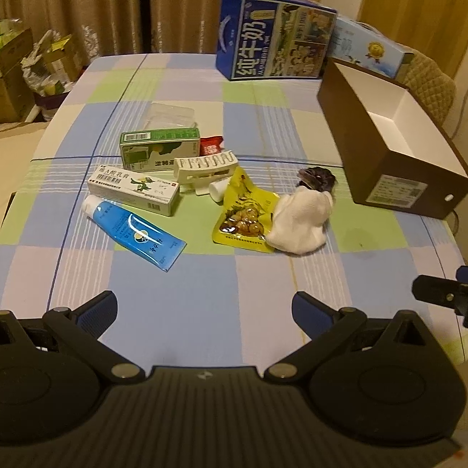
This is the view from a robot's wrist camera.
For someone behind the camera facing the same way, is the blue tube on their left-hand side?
yes
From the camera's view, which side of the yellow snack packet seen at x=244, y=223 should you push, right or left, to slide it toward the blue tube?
right
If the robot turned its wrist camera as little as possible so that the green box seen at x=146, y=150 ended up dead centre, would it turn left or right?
left
